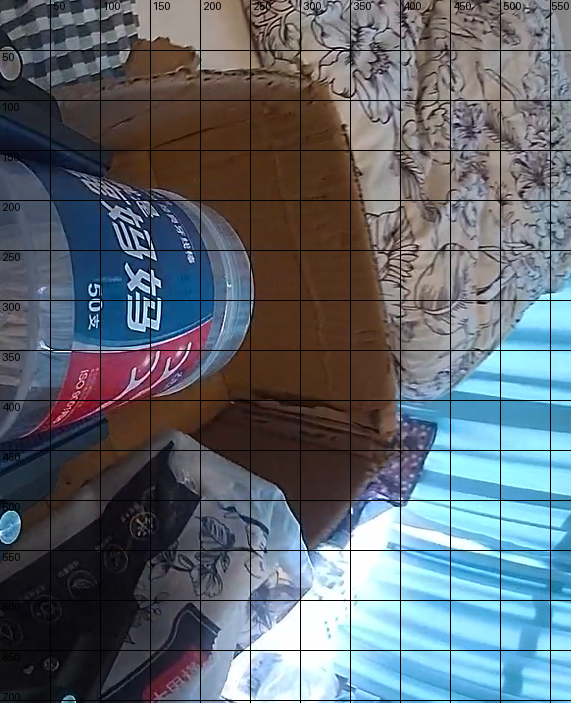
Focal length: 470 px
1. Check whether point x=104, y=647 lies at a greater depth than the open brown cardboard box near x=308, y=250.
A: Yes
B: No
B: No
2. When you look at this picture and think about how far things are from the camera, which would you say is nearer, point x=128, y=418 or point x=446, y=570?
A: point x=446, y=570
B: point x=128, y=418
B: point x=128, y=418
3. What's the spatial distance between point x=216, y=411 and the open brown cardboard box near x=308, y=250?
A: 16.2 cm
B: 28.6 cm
A: 16.2 cm
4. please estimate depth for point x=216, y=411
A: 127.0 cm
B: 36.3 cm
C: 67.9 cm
B: 36.3 cm
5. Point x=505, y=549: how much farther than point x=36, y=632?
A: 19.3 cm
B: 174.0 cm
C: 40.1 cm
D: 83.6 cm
B: 174.0 cm
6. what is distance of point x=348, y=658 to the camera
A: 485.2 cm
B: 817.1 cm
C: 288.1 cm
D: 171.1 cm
D: 171.1 cm
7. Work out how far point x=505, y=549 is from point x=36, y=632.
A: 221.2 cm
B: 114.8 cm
A: 221.2 cm
